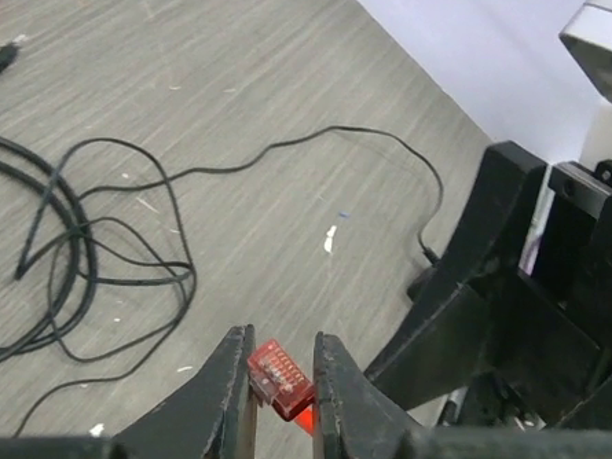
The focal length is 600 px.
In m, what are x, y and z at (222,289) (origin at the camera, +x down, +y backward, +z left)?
(0.041, -0.400, 0.057)

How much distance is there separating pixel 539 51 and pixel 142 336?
1.639 feet

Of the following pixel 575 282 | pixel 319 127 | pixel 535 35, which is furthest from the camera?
pixel 535 35

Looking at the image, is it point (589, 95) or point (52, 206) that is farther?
point (589, 95)

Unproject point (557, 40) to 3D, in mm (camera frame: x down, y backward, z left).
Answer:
(-189, -613, -252)

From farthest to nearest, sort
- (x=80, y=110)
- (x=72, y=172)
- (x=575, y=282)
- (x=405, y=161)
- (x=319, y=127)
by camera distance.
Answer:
(x=405, y=161), (x=319, y=127), (x=80, y=110), (x=72, y=172), (x=575, y=282)

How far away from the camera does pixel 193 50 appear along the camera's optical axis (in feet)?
1.604

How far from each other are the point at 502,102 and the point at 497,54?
5.4 centimetres

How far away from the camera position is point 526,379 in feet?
0.733

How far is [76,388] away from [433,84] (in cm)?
50.0

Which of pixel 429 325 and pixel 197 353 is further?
pixel 197 353

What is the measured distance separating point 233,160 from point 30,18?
170 mm

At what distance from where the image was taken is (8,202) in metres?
0.349

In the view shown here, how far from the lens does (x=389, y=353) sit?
215 millimetres

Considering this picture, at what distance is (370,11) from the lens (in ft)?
2.189

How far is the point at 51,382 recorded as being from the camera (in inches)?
12.39

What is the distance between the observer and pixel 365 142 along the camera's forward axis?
21.81 inches

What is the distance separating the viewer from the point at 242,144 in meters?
0.471

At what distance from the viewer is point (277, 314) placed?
415 millimetres

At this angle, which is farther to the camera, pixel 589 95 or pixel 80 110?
pixel 589 95

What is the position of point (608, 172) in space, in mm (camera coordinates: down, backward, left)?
(-18, -194, -97)

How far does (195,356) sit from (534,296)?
0.222 meters

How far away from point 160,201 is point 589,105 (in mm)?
469
